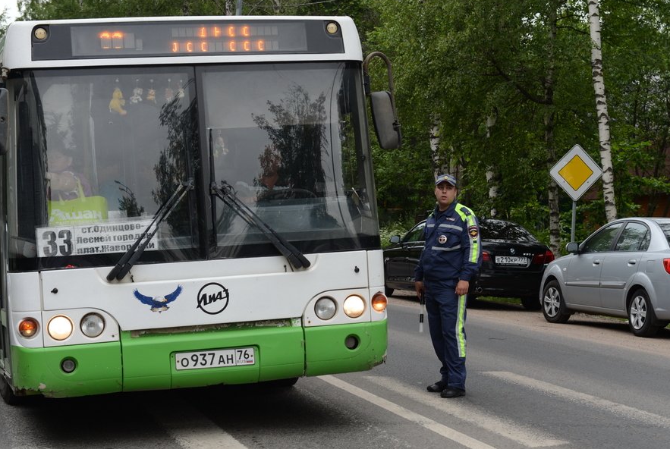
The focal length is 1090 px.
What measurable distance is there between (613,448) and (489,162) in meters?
17.8

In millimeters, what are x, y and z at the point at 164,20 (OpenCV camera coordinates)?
(-1148, -1375, 7340)

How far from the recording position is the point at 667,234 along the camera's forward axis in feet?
45.0

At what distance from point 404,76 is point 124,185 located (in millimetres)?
16321

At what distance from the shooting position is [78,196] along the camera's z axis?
22.7 feet

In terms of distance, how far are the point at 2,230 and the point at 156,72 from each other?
1504mm

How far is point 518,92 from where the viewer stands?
22947 mm

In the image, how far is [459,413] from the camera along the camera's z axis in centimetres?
797

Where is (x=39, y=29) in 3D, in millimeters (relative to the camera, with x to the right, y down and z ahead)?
(-1907, -1263, 7067)

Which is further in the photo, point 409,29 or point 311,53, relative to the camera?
point 409,29

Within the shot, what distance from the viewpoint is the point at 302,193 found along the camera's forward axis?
725 cm

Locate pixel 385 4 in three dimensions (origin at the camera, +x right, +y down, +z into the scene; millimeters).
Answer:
(1336, -5861, 29026)

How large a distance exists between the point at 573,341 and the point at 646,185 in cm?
1649

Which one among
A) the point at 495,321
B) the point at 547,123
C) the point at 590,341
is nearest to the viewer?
the point at 590,341

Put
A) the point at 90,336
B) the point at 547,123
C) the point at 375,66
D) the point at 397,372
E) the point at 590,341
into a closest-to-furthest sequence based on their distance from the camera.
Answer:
the point at 90,336
the point at 397,372
the point at 590,341
the point at 547,123
the point at 375,66

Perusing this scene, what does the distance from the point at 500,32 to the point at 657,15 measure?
4063 mm

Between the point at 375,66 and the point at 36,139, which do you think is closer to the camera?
the point at 36,139

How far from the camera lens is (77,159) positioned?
6.94 m

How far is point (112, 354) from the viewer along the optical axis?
6.80 meters

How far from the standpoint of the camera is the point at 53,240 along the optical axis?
6.82 meters

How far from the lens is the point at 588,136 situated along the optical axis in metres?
23.3

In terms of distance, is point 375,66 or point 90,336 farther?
point 375,66

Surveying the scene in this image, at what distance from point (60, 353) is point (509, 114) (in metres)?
17.9
